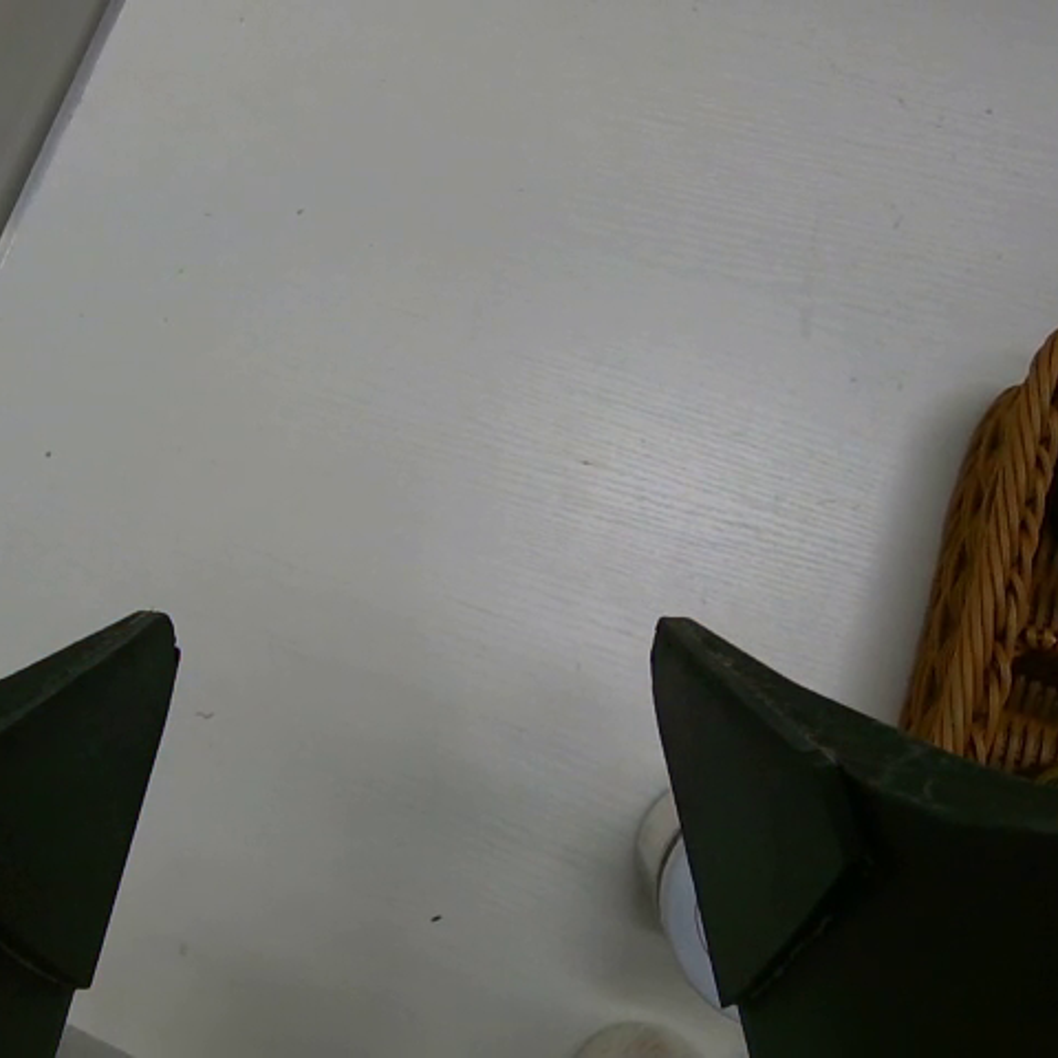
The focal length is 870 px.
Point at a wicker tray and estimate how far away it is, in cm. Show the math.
Pixel: (1037, 671)
Edges: (1031, 369), (1031, 765)
Apparent size = 765 − 369 = 396 px
True size ≈ 14.7 cm
Distance = focal length × true size ÷ apparent size = 870 × 14.7 ÷ 396 = 32.3 cm
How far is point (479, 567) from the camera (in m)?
0.367
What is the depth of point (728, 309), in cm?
37.4
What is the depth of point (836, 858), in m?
0.079
